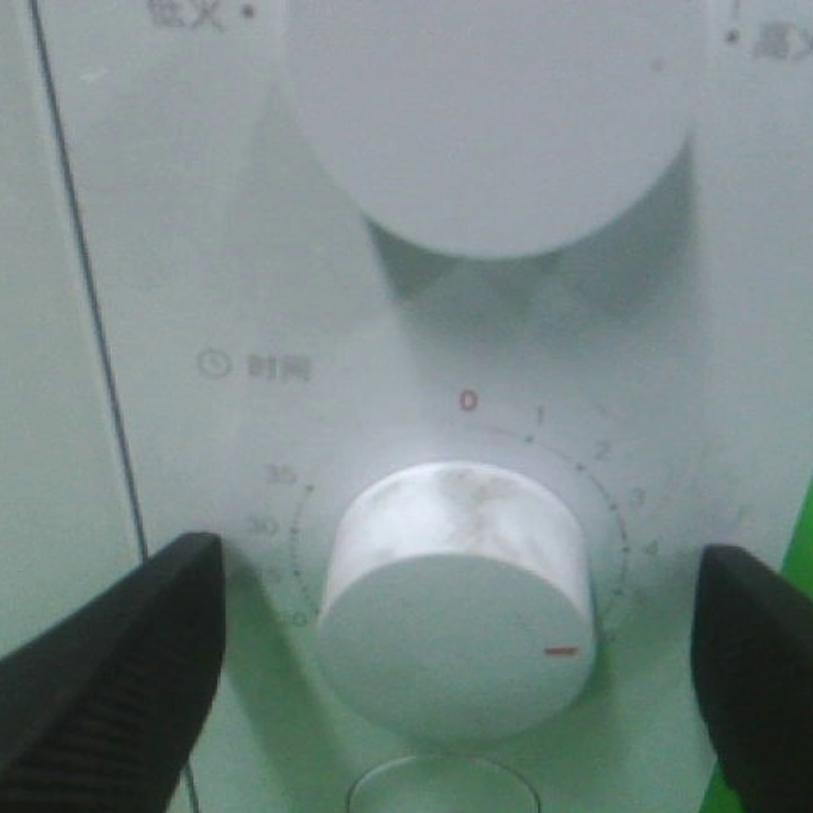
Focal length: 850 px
Looking at the larger dial at 487,119 and the timer knob at 457,594, the one lying farther from the gripper's fingertips is the larger dial.
From the red tick at 564,650, the jaws are off to the left as seen in the photo.
The vertical direction in the picture that takes the red tick at 564,650 to the larger dial at 487,119 is up.
the red tick at 564,650 is the destination; in depth from the camera, the larger dial at 487,119 goes farther
